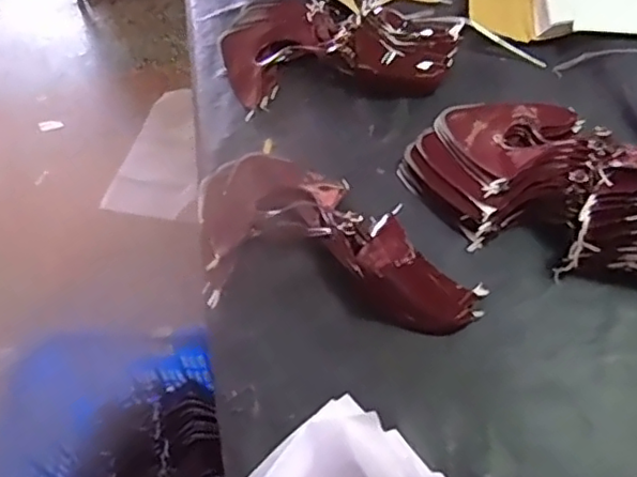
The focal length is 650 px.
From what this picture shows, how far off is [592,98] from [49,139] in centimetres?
151.3

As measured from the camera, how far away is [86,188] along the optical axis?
66.81 inches

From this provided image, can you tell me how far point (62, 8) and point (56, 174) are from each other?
867mm

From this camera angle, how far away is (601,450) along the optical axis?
2.025 ft

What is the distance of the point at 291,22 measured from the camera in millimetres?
955

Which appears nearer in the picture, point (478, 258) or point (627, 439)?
point (627, 439)

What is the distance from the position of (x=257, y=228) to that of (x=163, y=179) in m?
0.951

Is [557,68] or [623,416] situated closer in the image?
[623,416]

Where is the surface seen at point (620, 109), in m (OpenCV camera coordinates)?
(0.378, -0.166, 0.830)

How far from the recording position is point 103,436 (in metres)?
1.170

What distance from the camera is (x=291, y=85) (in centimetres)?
93.2

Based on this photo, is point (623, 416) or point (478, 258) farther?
point (478, 258)

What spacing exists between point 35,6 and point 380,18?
185.0 centimetres

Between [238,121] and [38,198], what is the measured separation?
101.3 centimetres

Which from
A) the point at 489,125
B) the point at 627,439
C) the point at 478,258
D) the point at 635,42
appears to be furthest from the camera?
the point at 635,42

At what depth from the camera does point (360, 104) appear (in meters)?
0.901

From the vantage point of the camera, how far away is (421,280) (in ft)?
2.251

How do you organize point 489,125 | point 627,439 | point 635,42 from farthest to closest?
point 635,42
point 489,125
point 627,439

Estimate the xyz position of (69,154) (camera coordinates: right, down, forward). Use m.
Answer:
(-0.717, -0.244, 1.794)

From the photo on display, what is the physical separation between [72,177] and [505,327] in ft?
4.567

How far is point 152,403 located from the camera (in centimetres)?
120.6

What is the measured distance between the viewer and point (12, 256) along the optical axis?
1.600 m

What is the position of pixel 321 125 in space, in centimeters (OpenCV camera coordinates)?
(0.3, -16.1, 89.7)
